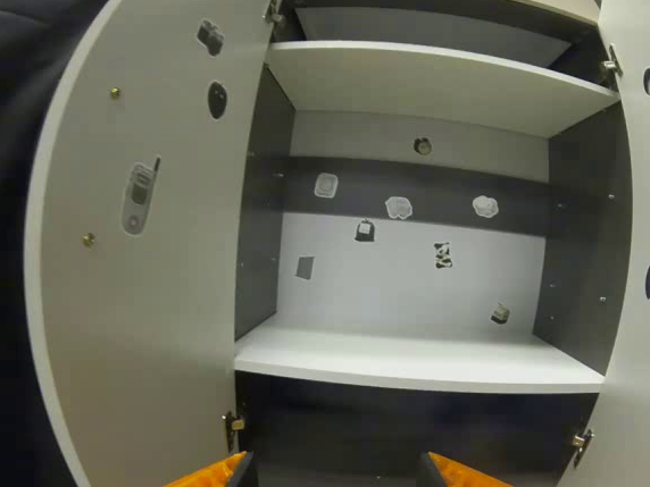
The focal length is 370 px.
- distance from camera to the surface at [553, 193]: 58.8 cm.
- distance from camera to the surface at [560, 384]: 32.7 cm.
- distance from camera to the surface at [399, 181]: 64.8 cm.
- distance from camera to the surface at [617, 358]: 30.2 cm.
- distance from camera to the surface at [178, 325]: 26.3 cm.
